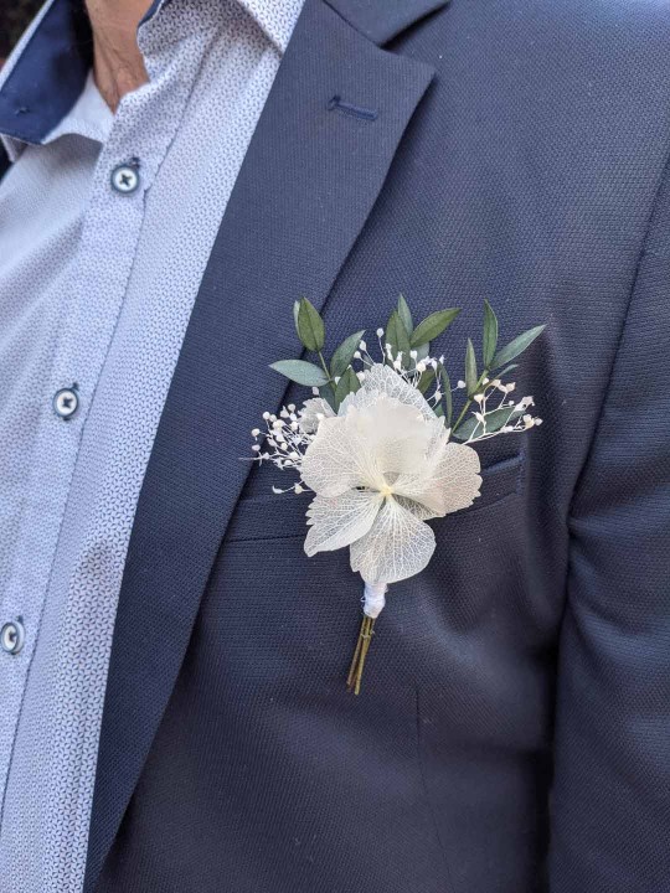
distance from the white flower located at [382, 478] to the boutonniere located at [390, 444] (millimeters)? ~15 mm
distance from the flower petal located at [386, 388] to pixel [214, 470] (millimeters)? ~76 mm
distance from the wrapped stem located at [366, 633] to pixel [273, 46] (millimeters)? ~234 mm
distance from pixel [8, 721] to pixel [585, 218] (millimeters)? ~302 mm
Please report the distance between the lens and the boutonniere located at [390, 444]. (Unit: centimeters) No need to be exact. ~49 cm
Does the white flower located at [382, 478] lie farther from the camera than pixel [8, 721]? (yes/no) no
